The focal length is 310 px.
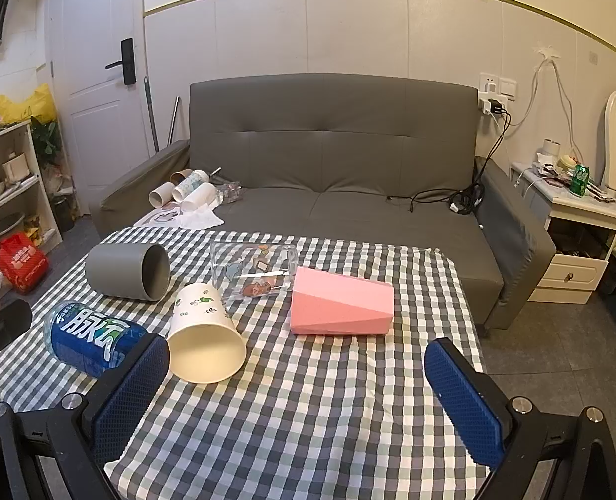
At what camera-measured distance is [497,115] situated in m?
0.94

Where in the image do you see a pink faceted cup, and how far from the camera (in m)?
(341, 308), 0.277 m

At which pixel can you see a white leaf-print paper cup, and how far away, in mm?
(204, 332), 245 mm

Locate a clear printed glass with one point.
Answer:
[251, 269]

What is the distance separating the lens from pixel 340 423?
222 mm

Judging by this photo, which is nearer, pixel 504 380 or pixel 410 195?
pixel 504 380

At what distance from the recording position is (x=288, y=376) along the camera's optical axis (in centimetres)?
26.4

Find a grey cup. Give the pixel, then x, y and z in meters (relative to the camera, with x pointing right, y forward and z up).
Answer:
(127, 272), at (-0.207, 0.310, -0.026)

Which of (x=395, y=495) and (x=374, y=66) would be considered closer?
(x=395, y=495)

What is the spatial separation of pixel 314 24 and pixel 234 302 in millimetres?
1122

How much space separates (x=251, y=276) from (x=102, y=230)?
2.706ft

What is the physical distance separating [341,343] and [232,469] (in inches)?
6.37

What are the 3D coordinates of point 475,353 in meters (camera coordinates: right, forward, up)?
(0.174, 0.272, -0.107)

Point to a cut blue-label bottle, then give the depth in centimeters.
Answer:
(92, 337), 20.9 centimeters

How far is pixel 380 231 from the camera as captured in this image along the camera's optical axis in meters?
0.89

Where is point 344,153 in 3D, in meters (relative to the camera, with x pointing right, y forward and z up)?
(0.136, 1.087, 0.355)

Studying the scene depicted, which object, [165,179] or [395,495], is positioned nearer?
[395,495]

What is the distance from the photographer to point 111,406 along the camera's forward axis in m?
0.06

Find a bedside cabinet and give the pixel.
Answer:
[569, 242]

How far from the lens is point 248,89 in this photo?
1.07 m

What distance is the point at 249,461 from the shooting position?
19.2 centimetres

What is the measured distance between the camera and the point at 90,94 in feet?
4.16

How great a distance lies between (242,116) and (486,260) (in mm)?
1009
